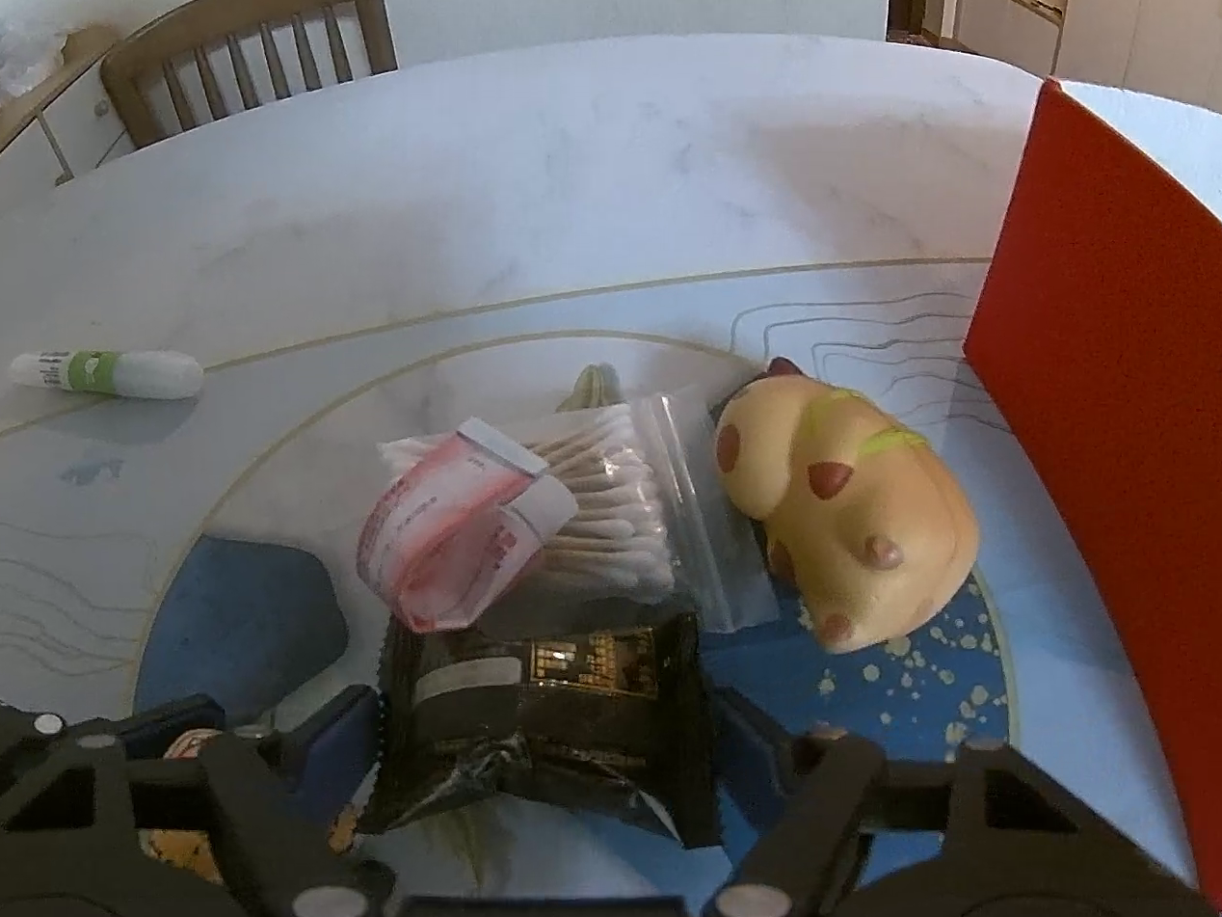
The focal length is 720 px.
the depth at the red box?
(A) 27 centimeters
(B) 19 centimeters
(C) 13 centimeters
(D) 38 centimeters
(C) 13 centimeters

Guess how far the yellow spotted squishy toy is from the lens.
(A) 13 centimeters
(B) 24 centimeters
(A) 13 centimeters

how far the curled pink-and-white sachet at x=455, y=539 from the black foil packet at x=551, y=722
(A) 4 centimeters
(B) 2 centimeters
(A) 4 centimeters

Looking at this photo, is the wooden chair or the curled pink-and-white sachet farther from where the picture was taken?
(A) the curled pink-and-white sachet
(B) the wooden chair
(B) the wooden chair

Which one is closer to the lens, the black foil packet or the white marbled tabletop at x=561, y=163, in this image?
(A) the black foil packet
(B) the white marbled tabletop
(A) the black foil packet

